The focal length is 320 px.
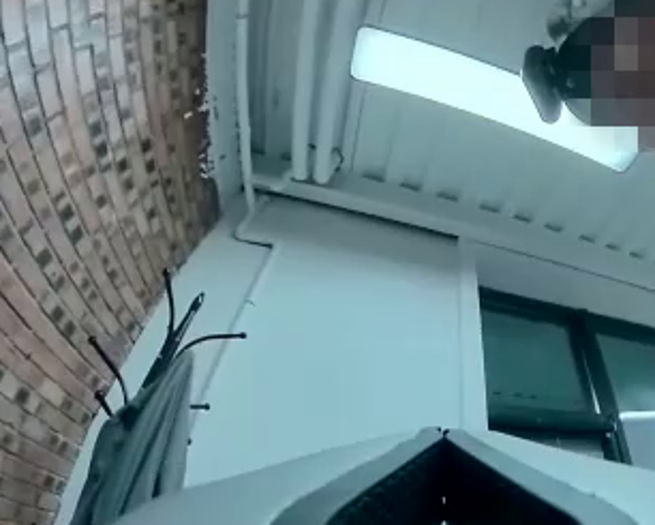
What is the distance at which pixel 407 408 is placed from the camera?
3.652 feet

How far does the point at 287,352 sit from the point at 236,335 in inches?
14.60

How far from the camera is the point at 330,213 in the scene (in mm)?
1897

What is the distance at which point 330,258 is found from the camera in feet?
5.398

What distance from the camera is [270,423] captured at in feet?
3.555

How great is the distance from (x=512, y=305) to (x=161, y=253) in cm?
198.6

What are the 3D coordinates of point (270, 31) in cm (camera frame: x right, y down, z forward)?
(-35.2, -114.2, 150.7)

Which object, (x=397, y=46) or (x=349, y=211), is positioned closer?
(x=397, y=46)

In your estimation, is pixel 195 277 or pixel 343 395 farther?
pixel 195 277

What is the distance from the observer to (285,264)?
1.598m

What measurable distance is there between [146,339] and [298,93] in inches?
46.76

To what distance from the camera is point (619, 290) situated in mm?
1590

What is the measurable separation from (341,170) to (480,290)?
1167 mm

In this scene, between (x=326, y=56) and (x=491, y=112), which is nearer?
(x=491, y=112)

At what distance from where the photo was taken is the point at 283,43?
153.8 centimetres

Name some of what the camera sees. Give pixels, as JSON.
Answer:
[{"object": "garment", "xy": [140, 463]}]

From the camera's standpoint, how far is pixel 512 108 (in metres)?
0.994

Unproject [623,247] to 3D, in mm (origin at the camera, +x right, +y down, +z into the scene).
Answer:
(1997, -127, 1595)
